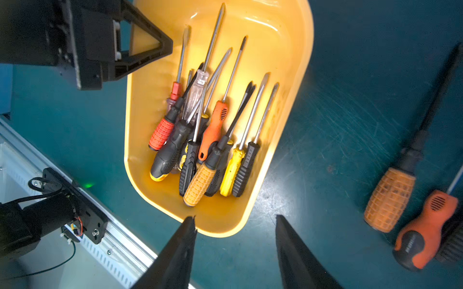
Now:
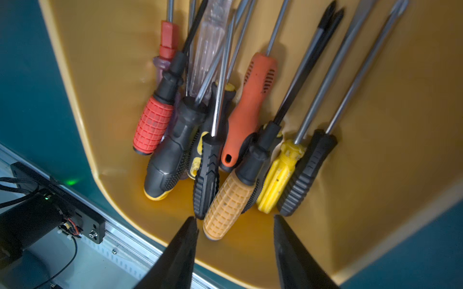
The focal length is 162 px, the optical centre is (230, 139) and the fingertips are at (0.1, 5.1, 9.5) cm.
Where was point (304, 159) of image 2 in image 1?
[244, 158]
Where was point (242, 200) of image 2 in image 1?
[207, 178]
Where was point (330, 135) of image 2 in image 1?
[256, 144]
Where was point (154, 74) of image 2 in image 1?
[166, 107]
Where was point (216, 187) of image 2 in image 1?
[193, 173]
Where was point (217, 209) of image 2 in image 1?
[192, 184]
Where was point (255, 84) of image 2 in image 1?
[217, 115]
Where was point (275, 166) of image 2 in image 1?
[229, 163]
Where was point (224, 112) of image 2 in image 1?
[201, 130]
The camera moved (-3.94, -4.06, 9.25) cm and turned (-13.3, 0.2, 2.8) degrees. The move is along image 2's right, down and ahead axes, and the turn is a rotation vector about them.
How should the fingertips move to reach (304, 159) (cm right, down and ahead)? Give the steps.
In image 1: (244, 158)
Lens distortion: small
With the camera's turn undone = (244, 158) rotated by (13.3, -0.2, -2.8) degrees = (243, 120)
Shift in x = 243 − 304 = -61 px
Pixels from centre = 243 − 230 = 13 px
Depth = (focal length × move right − pixels from centre × move ahead) / shift = (162 × (-3.94) − 13 × 9.25) / (-61) = (-638.28 − 120.25) / (-61) = -758.53 / (-61) = 12.4 cm
Right of the camera = (x − centre x) × depth / focal length = (304 − 230) × 12.4 / 162 = 5.7 cm
Down from the camera = (y − centre y) × depth / focal length = (159 − 139) × 12.4 / 162 = 1.5 cm
From the fingertips = (right, down, depth) − fingertips = (5.7, 1.5, 12.4) − (0.1, 5.1, 9.5) = (5.6, -3.6, 2.9) cm
If I closed now, would that point be between the fingertips? no
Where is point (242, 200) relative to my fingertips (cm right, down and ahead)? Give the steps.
In image 1: (207, 178)
Lens distortion: small
With the camera's turn undone = (207, 178) rotated by (13.3, -0.2, -2.8) degrees = (208, 141)
Shift in y = 141 − 200 = -59 px
Pixels from centre = 141 − 139 = 2 px
Depth = (focal length × move down − pixels from centre × move ahead) / shift = (162 × (-4.06) − 2 × 9.25) / (-59) = (-657.72 − 18.5) / (-59) = -676.22 / (-59) = 11.5 cm
Right of the camera ≈ 0.9 cm
Down from the camera ≈ 4.1 cm
From the fingertips = (right, down, depth) − fingertips = (0.9, 4.1, 11.5) − (0.1, 5.1, 9.5) = (0.8, -1.0, 2.0) cm
If I closed now, would that point be between the fingertips? no
